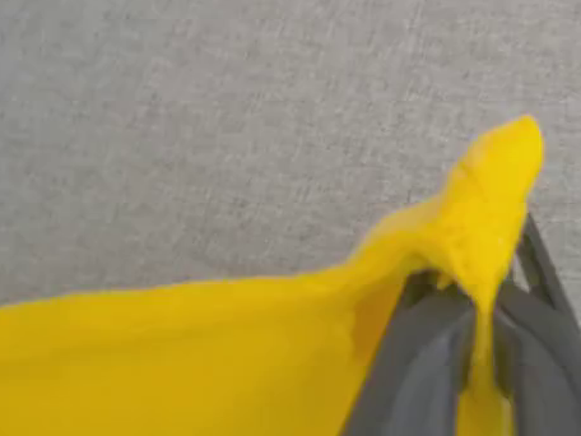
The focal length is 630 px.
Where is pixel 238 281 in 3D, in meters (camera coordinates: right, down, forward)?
(-0.011, 0.014, 0.156)

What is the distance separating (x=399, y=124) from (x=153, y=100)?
0.07 m

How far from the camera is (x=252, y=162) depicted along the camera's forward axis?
6.87 inches

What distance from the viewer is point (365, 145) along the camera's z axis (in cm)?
16.9

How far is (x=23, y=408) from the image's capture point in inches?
6.15

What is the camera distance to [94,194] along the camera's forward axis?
7.15 inches

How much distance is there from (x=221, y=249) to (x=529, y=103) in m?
0.09

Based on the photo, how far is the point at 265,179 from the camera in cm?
17.2

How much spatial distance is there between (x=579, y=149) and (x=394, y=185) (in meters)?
0.05

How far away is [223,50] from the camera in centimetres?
18.7

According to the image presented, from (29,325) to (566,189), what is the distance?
12.9 centimetres

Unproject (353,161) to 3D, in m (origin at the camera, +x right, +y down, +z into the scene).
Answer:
(0.017, -0.015, 0.168)

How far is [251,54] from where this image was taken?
18.5cm

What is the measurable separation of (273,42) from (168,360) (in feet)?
0.30

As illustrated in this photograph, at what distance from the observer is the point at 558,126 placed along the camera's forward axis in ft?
0.52

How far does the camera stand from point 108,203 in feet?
0.59

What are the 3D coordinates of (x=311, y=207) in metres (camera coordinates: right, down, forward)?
(0.006, -0.003, 0.167)
